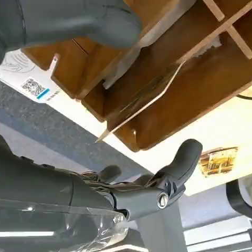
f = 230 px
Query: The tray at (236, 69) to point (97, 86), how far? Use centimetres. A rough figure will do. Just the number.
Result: 10
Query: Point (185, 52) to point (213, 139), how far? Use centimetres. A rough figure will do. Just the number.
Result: 29
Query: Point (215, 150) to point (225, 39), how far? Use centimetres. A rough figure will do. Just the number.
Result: 31
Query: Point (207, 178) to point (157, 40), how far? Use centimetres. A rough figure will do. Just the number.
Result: 41
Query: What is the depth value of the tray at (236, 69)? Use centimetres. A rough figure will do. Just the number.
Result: 13
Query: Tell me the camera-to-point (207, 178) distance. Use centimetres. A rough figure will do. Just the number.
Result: 49
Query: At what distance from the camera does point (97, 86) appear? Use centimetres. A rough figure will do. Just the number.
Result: 18
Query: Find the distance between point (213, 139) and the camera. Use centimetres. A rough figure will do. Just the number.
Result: 39
